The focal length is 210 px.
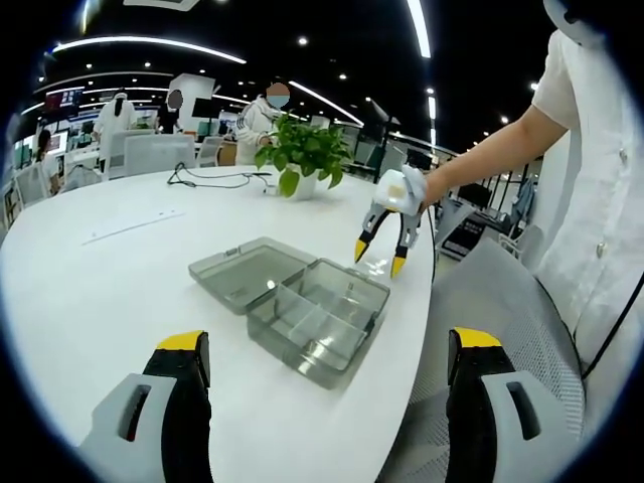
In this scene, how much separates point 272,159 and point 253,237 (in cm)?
35.9

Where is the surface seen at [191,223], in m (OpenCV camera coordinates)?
(-0.303, -0.037, 0.407)

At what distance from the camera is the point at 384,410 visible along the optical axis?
0.156 m

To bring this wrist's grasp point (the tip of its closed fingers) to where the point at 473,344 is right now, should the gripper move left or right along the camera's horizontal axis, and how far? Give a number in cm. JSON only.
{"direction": "right", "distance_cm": 6.9}

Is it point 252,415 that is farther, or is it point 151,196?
point 151,196

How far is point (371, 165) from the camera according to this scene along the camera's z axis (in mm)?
2080

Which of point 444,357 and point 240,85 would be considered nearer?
point 444,357

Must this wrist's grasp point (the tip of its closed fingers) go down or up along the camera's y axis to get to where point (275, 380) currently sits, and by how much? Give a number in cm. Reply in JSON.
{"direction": "down", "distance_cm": 7.8}

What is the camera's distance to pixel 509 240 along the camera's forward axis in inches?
69.32

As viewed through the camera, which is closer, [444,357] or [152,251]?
[444,357]

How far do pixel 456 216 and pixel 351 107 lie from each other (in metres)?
4.868

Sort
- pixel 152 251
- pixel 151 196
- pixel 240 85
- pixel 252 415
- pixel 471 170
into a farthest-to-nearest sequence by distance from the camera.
pixel 240 85, pixel 151 196, pixel 471 170, pixel 152 251, pixel 252 415

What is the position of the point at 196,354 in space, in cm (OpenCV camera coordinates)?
(-5.8, 5.1, 7.2)

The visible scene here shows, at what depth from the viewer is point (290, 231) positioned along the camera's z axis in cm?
49.1

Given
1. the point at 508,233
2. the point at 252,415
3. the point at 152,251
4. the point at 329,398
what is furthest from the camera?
the point at 508,233

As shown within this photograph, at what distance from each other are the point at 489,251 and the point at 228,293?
41.7 cm

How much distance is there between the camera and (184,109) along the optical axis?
3.396m

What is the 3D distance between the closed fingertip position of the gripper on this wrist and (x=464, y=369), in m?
0.076

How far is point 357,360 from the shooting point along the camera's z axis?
21.4 cm

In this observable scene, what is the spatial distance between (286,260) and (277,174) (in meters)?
0.891

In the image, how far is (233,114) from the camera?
4.397 m

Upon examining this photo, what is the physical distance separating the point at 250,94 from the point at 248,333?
19.915 ft

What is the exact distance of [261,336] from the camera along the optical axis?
0.195m

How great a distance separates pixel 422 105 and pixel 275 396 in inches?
211.28

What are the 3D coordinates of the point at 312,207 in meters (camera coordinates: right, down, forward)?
(-0.048, -0.111, 0.710)

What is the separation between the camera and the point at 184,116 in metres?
3.469

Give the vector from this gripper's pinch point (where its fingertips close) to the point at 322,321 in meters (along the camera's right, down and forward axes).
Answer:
(-0.008, 0.032, 0.110)
